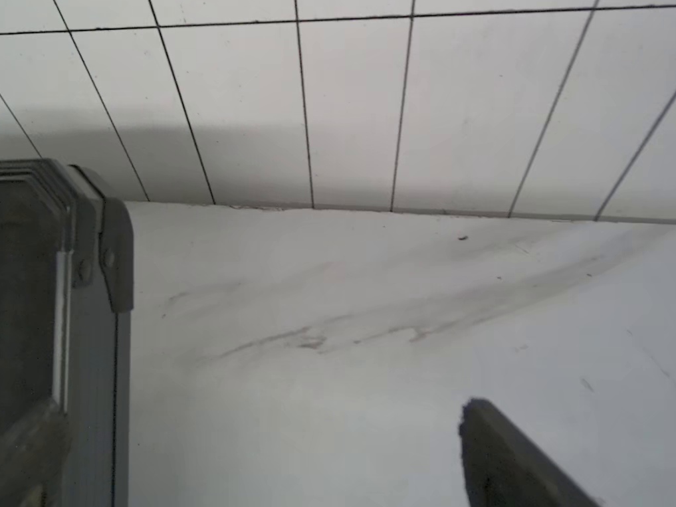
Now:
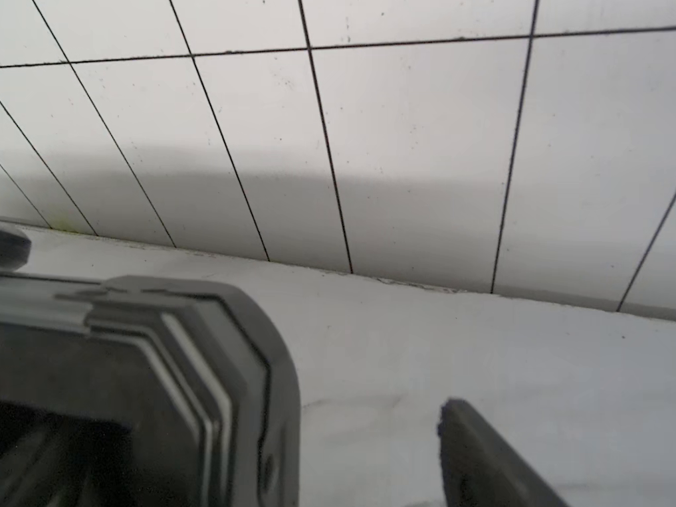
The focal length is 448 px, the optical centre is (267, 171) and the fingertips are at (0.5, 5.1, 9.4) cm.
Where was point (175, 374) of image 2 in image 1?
[47, 189]
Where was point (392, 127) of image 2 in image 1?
[224, 85]
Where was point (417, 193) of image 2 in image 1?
[249, 136]
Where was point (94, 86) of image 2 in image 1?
out of view
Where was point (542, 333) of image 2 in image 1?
[342, 233]
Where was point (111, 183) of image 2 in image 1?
[4, 144]
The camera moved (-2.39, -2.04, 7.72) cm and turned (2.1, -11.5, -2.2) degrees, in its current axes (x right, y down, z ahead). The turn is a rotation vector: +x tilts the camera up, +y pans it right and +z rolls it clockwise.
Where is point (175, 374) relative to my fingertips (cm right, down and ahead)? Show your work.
Match in image 1: (47, 189)
Lens distortion: small
Corrected for the turn = (47, 189) rotated by (-2.1, 11.5, 2.2) degrees = (149, 197)
Parallax in y = 197 − 374 = -177 px
Pixels from centre = 197 − 171 = 26 px
Depth = (focal length × move down − pixels from centre × move ahead) / parallax = (448 × (-2.04) − 26 × 7.72) / (-177) = (-913.92 − 200.72) / (-177) = -1114.64 / (-177) = 6.3 cm
Right of the camera ≈ -1.3 cm
Down from the camera ≈ 2.7 cm
Offset = (right, down, depth) − fingertips = (-1.3, 2.7, 6.3) − (0.5, 5.1, 9.4) = (-1.8, -2.4, -3.1) cm
Is that point where the fingertips would close? no
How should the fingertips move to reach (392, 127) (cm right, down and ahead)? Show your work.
Match in image 1: (224, 85)
Lens distortion: small
Corrected for the turn = (224, 85) rotated by (-2.1, 11.5, 2.2) degrees = (317, 102)
Parallax in x = 317 − 392 = -75 px
Pixels from centre = 317 − 267 = 50 px
Depth = (focal length × move right − pixels from centre × move ahead) / parallax = (448 × (-2.39) − 50 × 7.72) / (-75) = (-1070.72 − 386) / (-75) = -1456.72 / (-75) = 19.4 cm
Right of the camera = (x − centre x) × depth / focal length = (392 − 267) × 19.4 / 448 = 5.4 cm
Down from the camera = (y − centre y) × depth / focal length = (127 − 171) × 19.4 / 448 = -1.9 cm
Offset = (right, down, depth) − fingertips = (5.4, -1.9, 19.4) − (0.5, 5.1, 9.4) = (4.9, -7.0, 10.0) cm
Is that point where the fingertips would close? no
